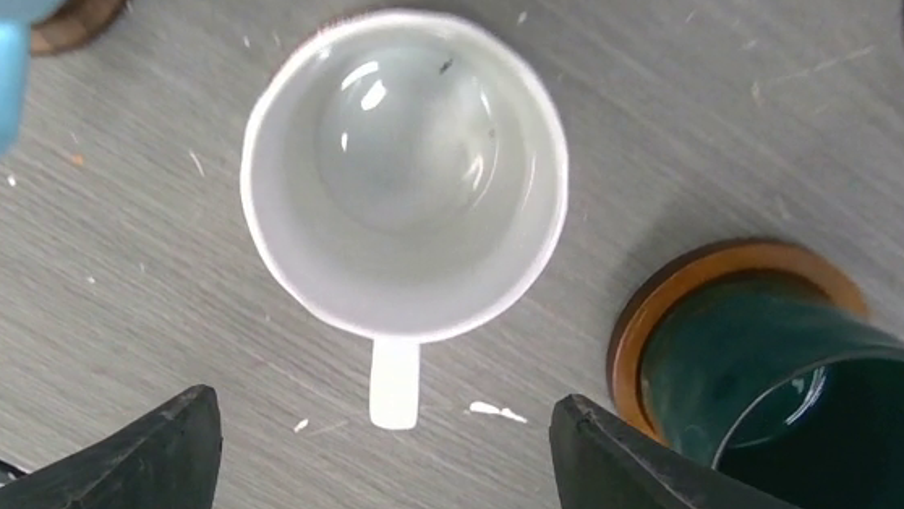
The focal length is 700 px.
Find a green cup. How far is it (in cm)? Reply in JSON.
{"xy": [840, 432], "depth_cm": 28.1}
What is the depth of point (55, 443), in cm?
33.0
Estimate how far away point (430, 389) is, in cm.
31.7
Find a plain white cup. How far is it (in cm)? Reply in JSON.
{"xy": [404, 171], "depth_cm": 27.7}
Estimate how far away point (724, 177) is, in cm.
28.0
